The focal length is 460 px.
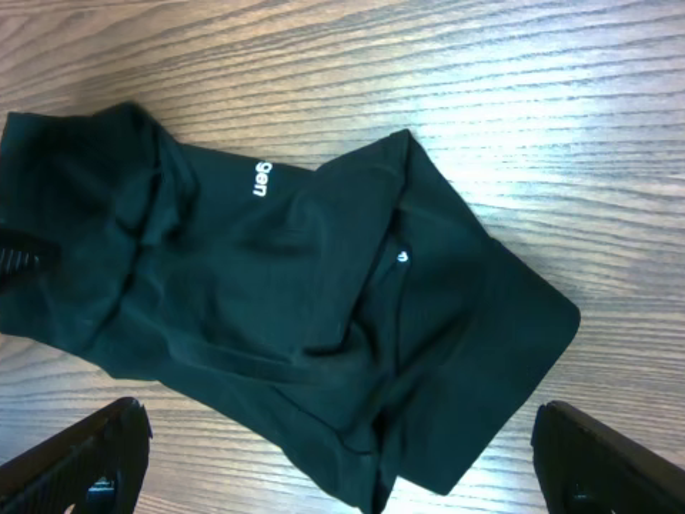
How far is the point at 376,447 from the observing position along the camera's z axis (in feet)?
1.01

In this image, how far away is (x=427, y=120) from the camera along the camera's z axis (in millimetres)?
301

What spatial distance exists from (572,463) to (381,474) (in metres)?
0.26

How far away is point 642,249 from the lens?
27.3cm

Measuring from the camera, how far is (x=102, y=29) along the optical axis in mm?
364

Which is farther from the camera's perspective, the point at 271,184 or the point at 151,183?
the point at 151,183

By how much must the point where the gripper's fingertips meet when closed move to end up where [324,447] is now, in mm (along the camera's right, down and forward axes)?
(-11, 97, 224)

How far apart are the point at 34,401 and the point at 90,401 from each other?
67mm

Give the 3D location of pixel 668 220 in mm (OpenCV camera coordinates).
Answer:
(190, -21, 268)

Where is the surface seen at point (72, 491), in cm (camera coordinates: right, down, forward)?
(-4.1, 3.6, 7.0)

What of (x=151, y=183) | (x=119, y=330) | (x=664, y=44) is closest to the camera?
(x=664, y=44)

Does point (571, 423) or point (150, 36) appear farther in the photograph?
point (150, 36)

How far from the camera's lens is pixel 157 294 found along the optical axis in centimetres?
35.3

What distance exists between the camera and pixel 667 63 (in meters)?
0.26

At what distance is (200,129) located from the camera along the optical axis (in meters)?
0.35

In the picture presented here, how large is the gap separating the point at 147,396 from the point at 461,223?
294 millimetres

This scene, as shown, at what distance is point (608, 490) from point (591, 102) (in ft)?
0.86

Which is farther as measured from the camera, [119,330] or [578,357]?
[119,330]

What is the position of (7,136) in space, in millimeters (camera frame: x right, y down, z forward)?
(-278, -100, 378)

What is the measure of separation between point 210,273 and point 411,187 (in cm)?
15.3

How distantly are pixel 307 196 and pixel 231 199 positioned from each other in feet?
0.21

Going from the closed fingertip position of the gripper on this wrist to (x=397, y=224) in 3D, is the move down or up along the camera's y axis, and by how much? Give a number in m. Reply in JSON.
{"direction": "up", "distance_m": 0.054}

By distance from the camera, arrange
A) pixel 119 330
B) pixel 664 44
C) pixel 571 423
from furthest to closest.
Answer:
pixel 119 330, pixel 664 44, pixel 571 423

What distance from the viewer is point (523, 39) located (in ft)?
0.92

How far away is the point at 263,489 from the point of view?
1.198 ft

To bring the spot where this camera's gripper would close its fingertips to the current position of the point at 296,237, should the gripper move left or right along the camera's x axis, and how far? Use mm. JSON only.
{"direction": "left", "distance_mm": 30}

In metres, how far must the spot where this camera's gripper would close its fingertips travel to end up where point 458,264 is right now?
0.21
